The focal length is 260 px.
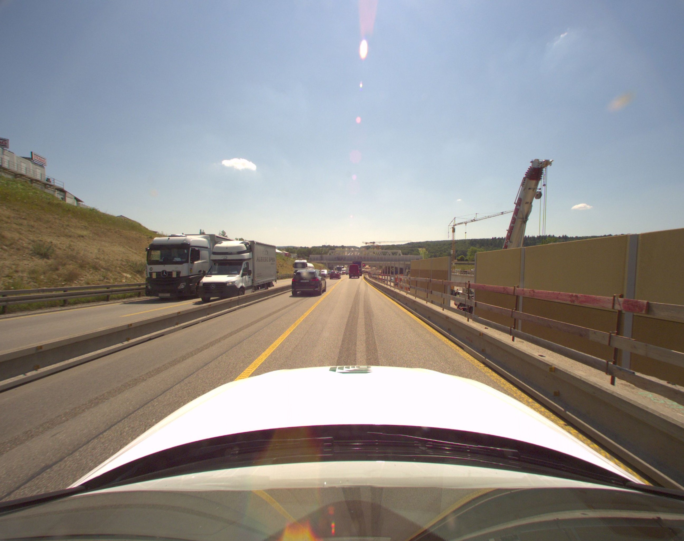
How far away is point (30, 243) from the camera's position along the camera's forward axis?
16.6 m

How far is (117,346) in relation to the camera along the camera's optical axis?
506 centimetres

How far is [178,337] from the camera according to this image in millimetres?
6027

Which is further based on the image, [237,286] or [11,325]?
[237,286]

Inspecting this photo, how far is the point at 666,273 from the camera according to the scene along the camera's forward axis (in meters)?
7.10

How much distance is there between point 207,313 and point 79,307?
8228mm

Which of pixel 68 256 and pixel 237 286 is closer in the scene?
pixel 237 286

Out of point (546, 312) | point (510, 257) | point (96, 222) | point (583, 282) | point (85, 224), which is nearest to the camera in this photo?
point (583, 282)

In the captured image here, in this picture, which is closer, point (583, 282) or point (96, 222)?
point (583, 282)

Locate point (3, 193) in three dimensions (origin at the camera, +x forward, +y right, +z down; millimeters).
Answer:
(19264, -25871, -5588)

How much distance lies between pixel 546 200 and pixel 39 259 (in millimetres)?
34487

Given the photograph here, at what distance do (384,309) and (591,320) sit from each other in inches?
294

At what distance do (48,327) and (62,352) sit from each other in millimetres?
5248

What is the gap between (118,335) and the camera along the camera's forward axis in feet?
16.7

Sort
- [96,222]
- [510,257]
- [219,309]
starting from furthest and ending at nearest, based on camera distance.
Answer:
1. [96,222]
2. [510,257]
3. [219,309]

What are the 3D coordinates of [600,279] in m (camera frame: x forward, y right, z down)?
(9.00, 8.92, 0.38)

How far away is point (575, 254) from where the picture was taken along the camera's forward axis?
32.8 ft

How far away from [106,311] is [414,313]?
1246cm

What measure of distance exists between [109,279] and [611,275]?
27867mm

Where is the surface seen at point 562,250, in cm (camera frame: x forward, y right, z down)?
(1063, 895, -76)

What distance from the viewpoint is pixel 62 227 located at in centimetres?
2104

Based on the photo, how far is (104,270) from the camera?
19.2 meters

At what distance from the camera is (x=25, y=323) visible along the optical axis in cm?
822
